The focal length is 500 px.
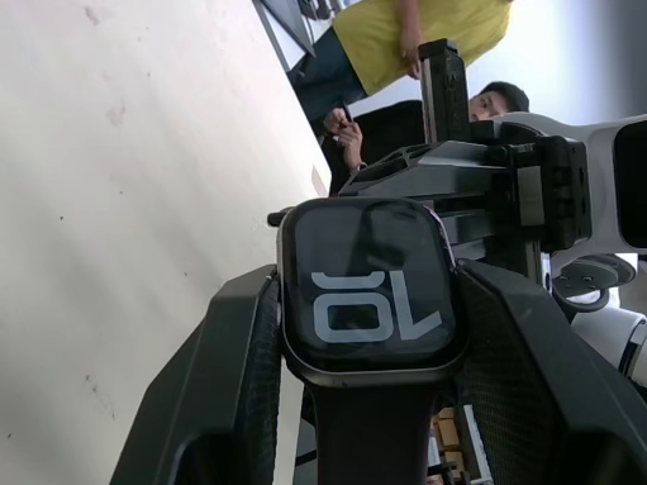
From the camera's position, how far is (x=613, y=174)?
16.4 cm

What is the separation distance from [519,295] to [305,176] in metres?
0.479

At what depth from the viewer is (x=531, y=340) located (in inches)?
2.64

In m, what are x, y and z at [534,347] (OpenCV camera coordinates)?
(0.028, 0.014, 0.066)

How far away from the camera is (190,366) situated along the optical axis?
0.222 ft

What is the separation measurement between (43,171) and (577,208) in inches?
7.30

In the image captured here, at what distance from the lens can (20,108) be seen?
177mm

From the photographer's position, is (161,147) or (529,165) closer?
(529,165)

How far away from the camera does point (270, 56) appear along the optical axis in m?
0.568

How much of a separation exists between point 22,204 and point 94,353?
55 millimetres

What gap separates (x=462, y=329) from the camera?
0.088 m

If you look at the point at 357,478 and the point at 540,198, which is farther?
the point at 540,198

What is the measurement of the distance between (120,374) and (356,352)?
0.127 metres

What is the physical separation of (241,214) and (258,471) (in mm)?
277

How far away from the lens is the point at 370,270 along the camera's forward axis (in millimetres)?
95

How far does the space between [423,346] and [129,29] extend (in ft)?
0.871

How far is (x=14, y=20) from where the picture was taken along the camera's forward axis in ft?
0.619

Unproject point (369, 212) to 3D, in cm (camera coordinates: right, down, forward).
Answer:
(0.9, -0.6, 10.5)

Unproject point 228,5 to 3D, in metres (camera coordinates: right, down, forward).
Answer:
(-0.094, -0.232, 0.479)

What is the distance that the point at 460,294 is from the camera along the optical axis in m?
0.094

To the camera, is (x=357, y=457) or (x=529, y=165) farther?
(x=529, y=165)

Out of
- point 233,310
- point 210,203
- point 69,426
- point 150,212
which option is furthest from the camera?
point 210,203

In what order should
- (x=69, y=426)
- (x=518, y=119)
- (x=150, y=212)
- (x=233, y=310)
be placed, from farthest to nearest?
(x=150, y=212), (x=518, y=119), (x=69, y=426), (x=233, y=310)
